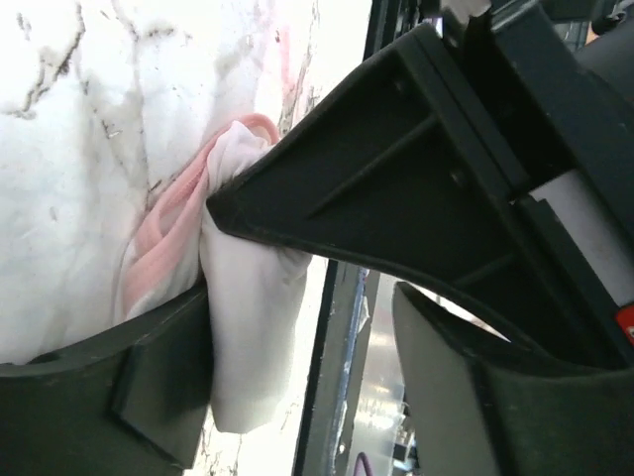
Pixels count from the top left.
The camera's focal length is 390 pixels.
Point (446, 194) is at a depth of 10.5 cm.
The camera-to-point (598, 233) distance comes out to 8.0 cm.
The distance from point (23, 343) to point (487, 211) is 11.4 cm.
